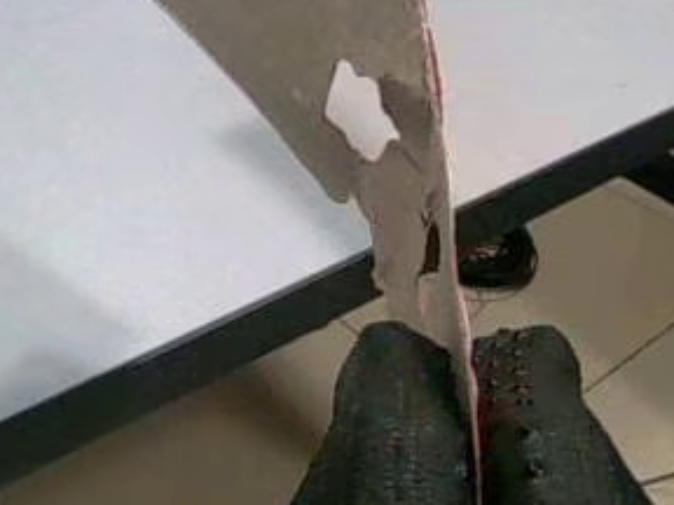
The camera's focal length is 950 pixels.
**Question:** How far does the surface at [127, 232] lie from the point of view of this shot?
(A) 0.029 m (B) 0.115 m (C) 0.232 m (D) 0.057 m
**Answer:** (C) 0.232 m

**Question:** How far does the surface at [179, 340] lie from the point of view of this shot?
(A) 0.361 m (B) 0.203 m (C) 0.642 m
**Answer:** (B) 0.203 m

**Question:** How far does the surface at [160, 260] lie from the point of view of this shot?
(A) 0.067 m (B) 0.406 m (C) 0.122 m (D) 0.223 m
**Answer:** (D) 0.223 m

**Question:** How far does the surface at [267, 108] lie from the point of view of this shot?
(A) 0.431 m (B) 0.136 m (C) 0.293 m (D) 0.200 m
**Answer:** (B) 0.136 m

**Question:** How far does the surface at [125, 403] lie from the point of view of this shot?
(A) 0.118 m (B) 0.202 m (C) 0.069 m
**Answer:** (B) 0.202 m

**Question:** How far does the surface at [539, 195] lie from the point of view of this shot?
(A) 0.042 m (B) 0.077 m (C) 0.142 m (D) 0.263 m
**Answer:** (D) 0.263 m

